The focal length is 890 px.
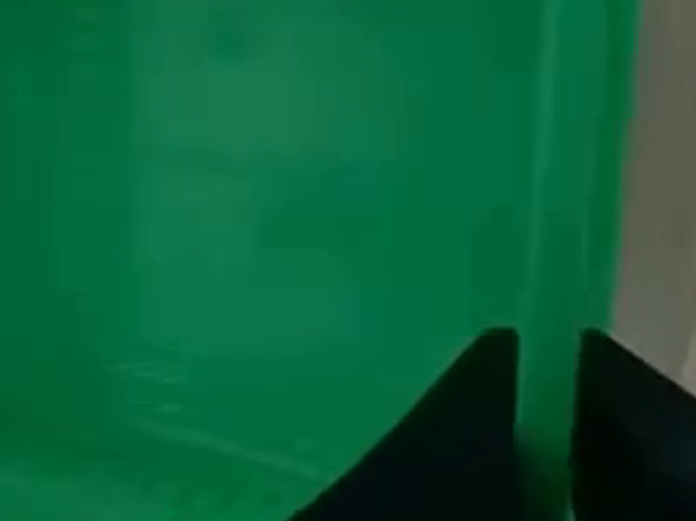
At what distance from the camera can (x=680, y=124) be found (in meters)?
0.306

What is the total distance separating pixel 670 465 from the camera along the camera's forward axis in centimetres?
6.9

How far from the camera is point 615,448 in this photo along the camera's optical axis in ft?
0.264

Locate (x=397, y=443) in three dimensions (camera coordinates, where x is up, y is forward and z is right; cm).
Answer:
(-1.5, 7.5, 0.4)

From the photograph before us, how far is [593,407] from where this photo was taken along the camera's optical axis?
0.086 m

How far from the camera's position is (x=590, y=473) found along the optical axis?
9.0 centimetres

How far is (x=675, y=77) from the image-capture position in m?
0.303

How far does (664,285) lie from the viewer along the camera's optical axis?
1.060 ft

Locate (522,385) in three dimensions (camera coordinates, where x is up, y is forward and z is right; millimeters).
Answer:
(-12, 85, 17)

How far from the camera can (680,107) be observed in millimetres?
305

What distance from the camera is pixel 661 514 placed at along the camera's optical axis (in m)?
0.070
